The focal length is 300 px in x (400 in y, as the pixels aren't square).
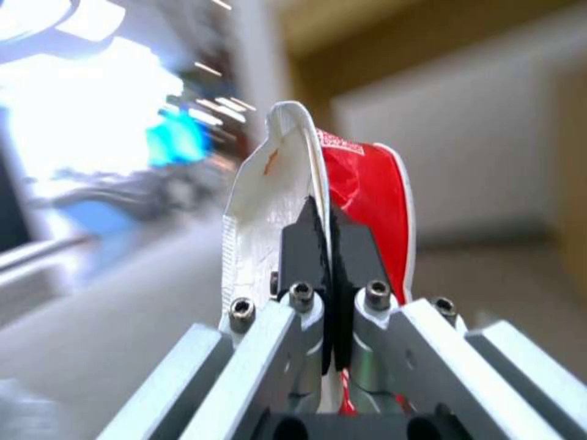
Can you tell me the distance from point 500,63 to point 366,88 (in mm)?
491

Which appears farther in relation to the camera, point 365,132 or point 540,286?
point 365,132

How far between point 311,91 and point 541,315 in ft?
2.552

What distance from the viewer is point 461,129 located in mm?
1174

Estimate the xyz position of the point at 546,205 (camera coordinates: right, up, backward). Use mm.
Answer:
(953, 52, -1104)

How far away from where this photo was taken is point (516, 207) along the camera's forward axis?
114.6 centimetres

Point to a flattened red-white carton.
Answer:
(361, 189)

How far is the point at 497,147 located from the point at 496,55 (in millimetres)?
253

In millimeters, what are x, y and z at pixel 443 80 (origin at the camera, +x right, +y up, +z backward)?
(592, 422, -1159)

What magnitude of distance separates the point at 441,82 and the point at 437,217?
0.417m

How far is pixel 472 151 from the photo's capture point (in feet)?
3.847

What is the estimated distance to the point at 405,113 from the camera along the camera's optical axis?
1244 mm

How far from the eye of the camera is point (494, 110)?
111.5cm

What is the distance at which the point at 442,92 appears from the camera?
1171 millimetres

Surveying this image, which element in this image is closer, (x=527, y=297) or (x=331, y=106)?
(x=527, y=297)

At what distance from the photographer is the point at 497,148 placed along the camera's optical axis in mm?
1136

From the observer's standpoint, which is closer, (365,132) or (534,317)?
(534,317)

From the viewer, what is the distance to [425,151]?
1.246m
